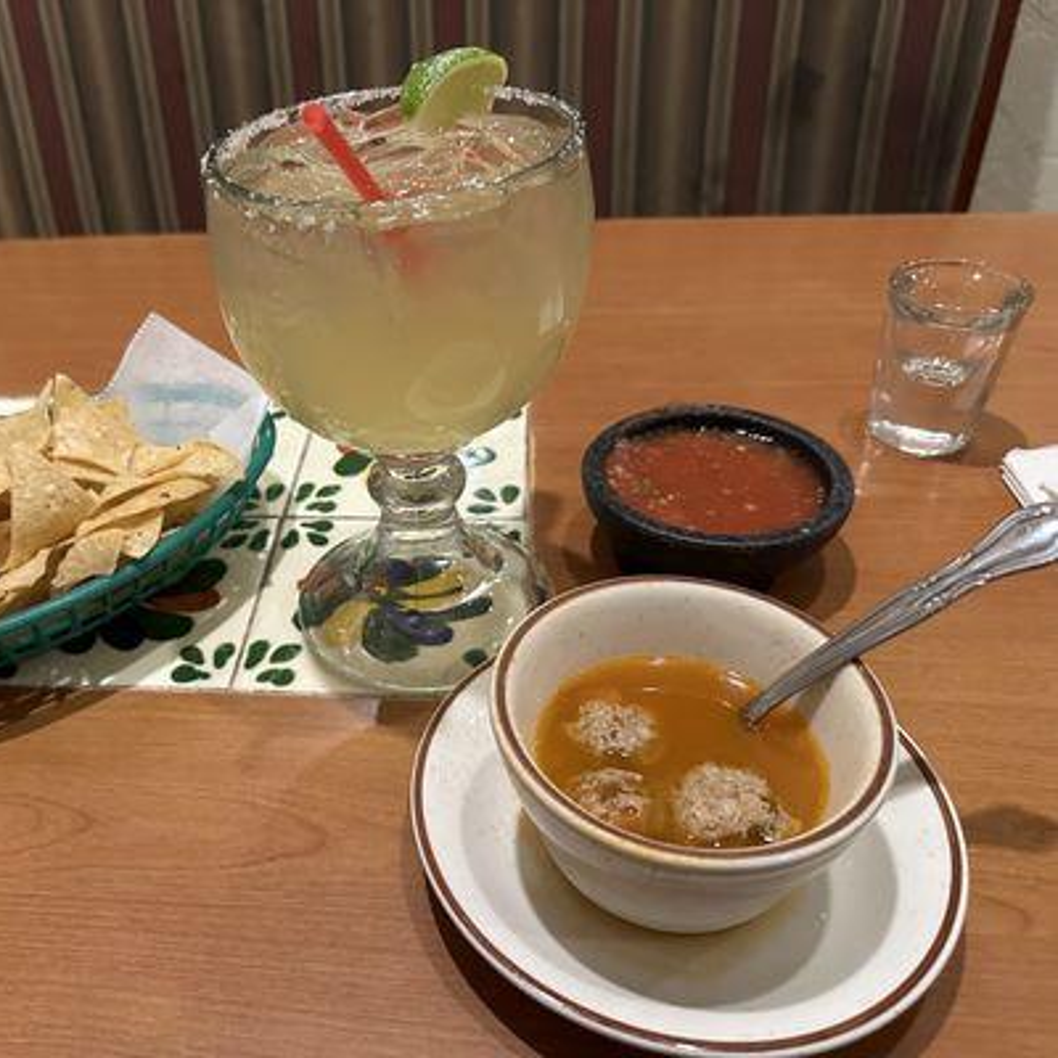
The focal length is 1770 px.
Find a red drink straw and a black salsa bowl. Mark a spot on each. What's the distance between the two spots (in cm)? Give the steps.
Red drink straw: at (355, 173), depth ≈ 53.9 cm
Black salsa bowl: at (707, 546), depth ≈ 58.4 cm
Gap across the image ≈ 16.2 cm
Depth gap = 58.4 - 53.9 = 4.5 cm
Total distance = √(gap across the image² + depth gap²) = √(16.2² + 4.5²) = 16.8 cm
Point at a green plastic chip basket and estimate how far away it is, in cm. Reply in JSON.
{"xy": [9, 628], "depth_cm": 56.7}
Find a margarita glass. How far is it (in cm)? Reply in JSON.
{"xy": [408, 342], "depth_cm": 54.3}
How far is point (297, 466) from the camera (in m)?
0.71
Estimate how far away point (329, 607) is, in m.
0.63
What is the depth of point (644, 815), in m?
0.49
